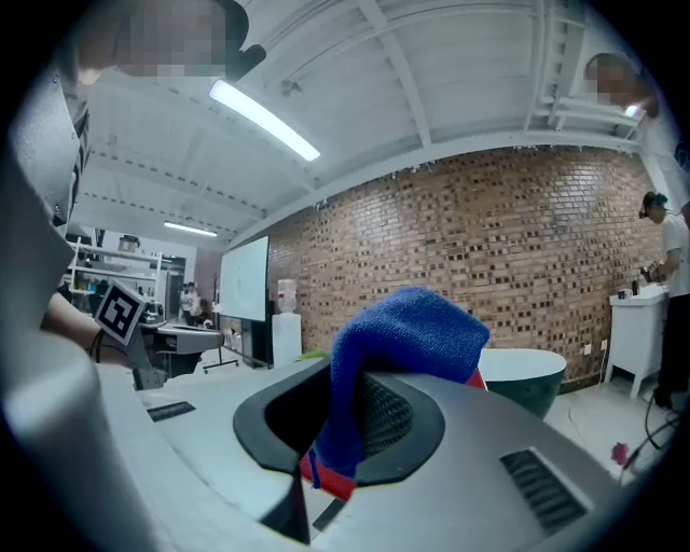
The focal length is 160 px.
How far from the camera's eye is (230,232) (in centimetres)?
450.6

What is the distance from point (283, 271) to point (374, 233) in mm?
1775

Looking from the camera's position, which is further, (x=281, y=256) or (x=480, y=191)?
(x=281, y=256)

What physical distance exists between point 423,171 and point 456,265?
3.949ft

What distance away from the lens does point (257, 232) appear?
3657mm

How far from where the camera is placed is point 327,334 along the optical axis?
2153 millimetres

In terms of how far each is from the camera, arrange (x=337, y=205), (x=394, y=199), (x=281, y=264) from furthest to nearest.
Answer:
1. (x=281, y=264)
2. (x=337, y=205)
3. (x=394, y=199)

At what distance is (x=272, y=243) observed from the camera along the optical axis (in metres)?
3.179

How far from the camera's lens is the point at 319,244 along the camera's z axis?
241.9 cm

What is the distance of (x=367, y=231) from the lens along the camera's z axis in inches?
78.61

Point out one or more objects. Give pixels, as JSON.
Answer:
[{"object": "blue cloth", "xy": [408, 329]}]

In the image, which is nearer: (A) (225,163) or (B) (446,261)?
(B) (446,261)

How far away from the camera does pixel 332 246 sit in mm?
2275

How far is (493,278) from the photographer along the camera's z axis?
1.204 m

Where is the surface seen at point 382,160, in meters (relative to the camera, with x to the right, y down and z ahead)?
(0.634, -1.840, 2.206)

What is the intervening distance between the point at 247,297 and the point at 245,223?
330.8 centimetres

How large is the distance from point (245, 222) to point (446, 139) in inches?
190.90

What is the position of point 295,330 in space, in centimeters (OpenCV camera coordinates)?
(-66.0, 76.7, 225.2)
